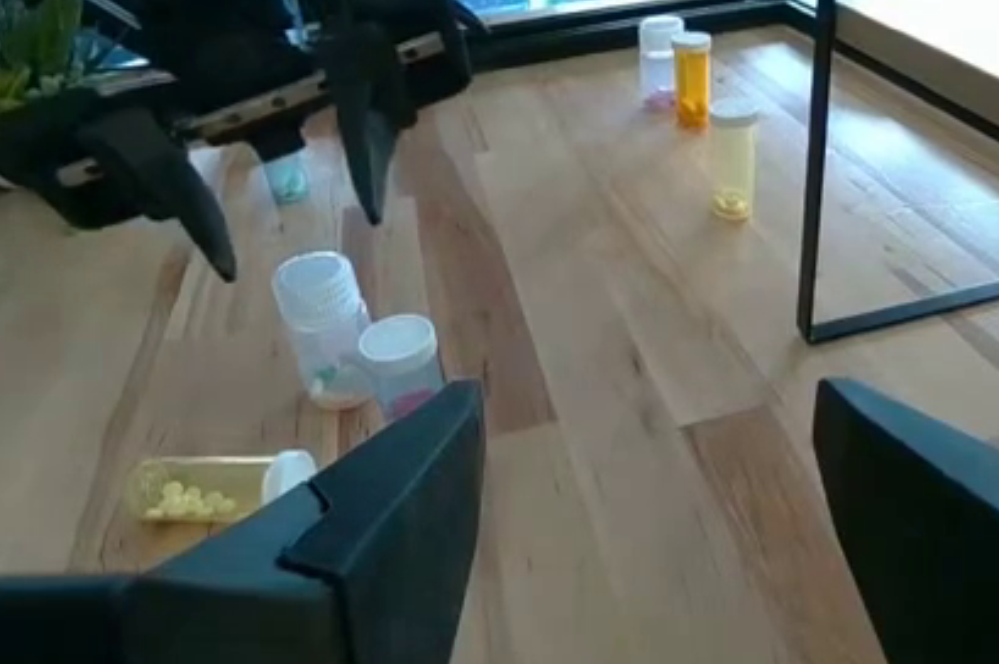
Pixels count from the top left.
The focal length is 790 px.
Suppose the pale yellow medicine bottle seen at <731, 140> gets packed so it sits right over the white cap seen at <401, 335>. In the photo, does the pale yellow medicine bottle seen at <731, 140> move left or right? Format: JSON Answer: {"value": "left"}
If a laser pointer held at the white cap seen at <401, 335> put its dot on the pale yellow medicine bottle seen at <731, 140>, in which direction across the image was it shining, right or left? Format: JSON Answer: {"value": "right"}
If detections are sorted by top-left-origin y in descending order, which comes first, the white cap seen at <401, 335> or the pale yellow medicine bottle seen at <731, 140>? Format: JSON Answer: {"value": "the white cap"}
